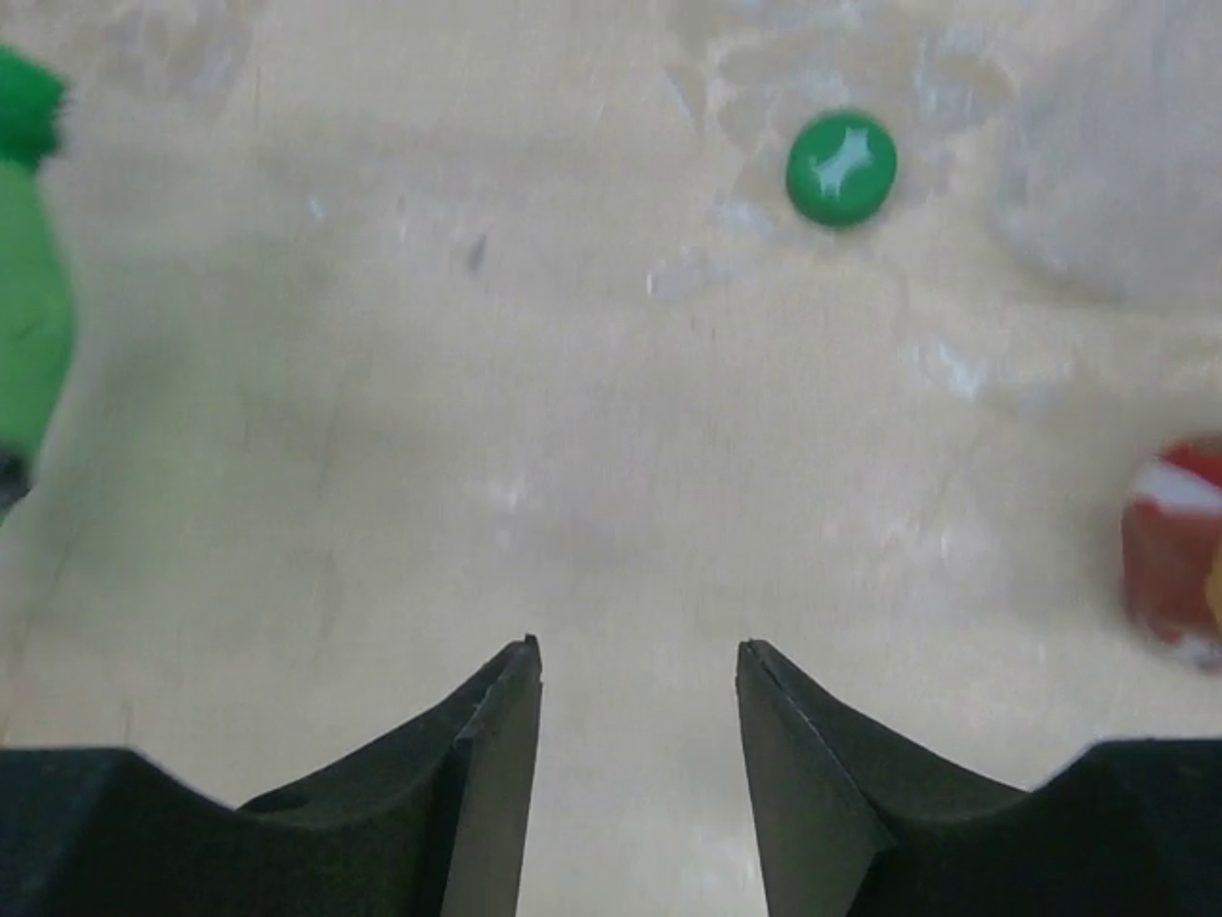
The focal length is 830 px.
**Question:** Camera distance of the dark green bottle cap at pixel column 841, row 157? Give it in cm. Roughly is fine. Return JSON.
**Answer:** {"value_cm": 22}

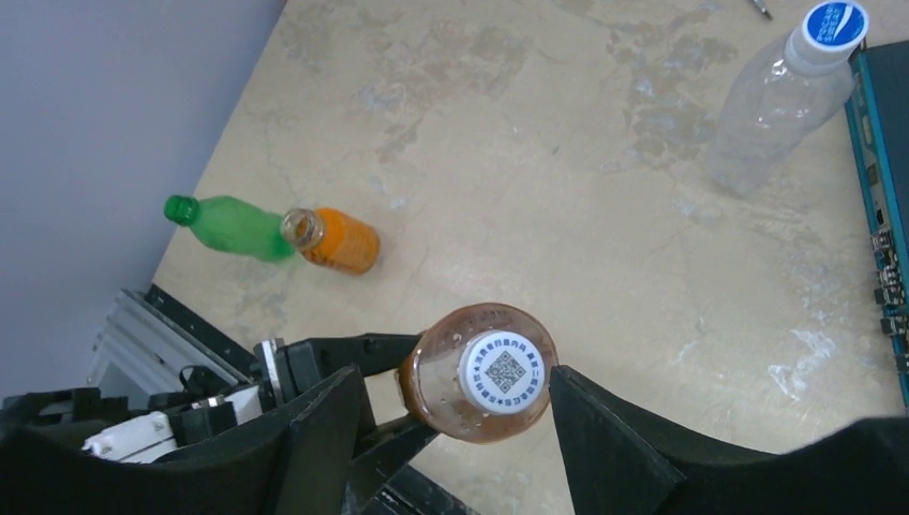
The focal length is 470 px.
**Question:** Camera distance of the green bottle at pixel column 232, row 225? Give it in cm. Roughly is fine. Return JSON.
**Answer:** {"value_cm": 50}

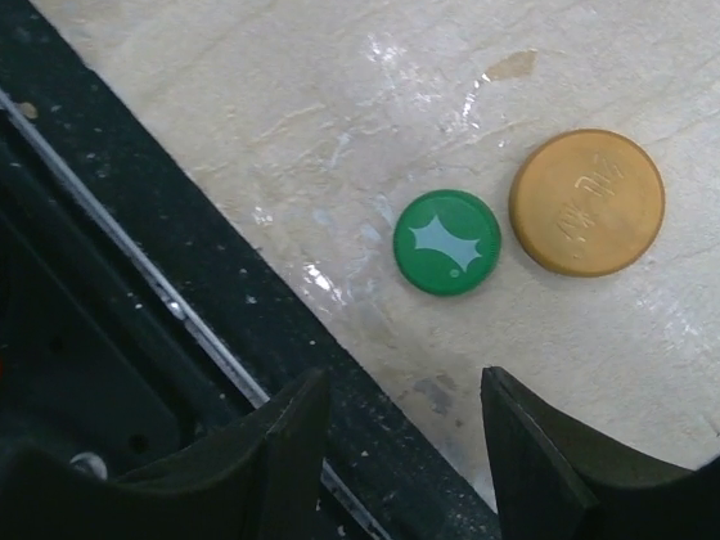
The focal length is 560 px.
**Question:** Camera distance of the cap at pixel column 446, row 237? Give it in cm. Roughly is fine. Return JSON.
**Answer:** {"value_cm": 15}

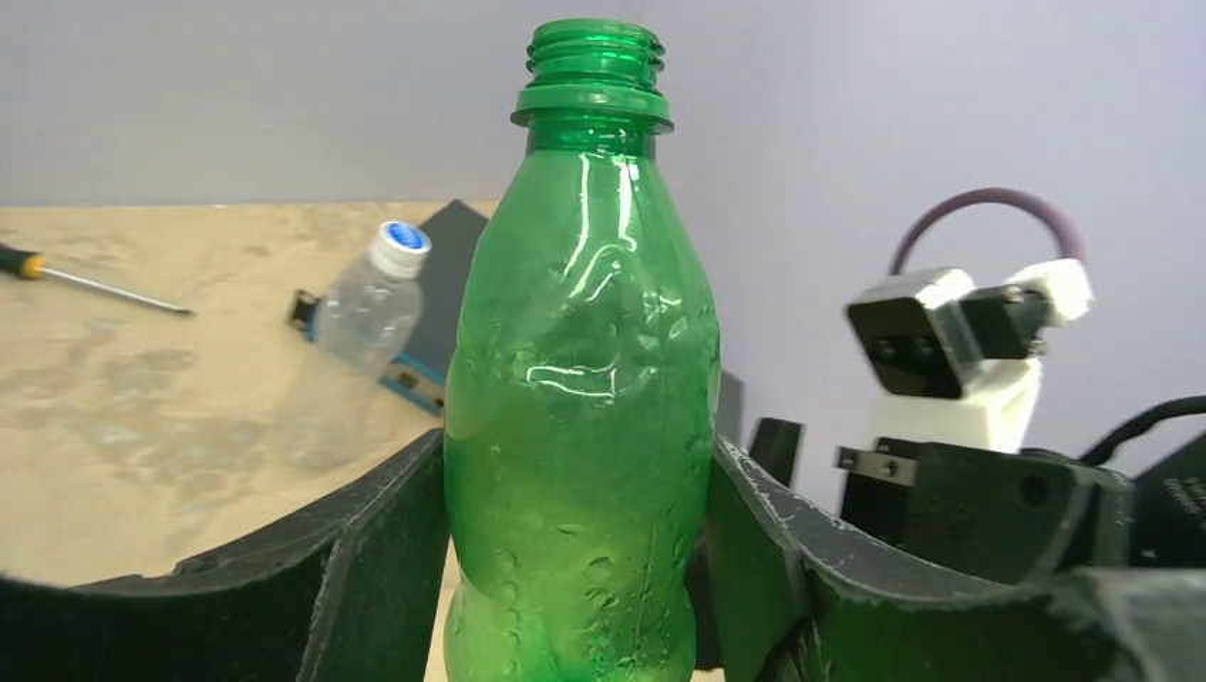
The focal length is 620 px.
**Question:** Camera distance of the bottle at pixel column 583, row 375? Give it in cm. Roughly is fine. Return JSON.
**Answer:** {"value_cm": 11}

